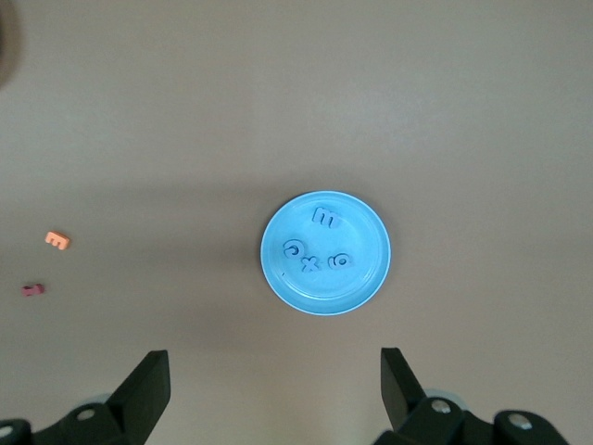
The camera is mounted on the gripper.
The camera is separated from point (268, 390) by 0.622 meters.
Between point (132, 387) and point (363, 194), the one lying at greater depth is point (363, 194).
Going straight from point (132, 271) to point (418, 290) covers 0.466 meters.
